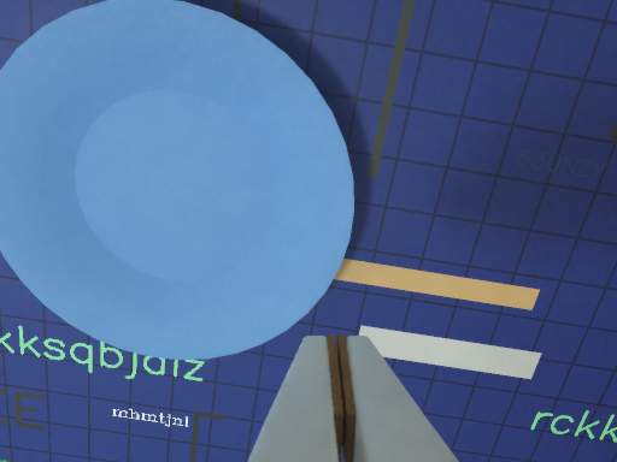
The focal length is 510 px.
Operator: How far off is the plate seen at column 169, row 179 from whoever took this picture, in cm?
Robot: Roughly 25.5 centimetres from the viewpoint.
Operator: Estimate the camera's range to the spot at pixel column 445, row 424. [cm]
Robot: It's roughly 31.5 centimetres from the lens.
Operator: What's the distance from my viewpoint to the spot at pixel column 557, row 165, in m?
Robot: The depth is 0.251 metres.
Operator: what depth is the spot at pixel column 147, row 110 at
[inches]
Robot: 9.5 inches from the camera.
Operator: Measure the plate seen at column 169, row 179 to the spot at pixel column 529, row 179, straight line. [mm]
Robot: I get 180 millimetres.
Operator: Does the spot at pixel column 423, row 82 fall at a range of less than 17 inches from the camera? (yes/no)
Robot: yes
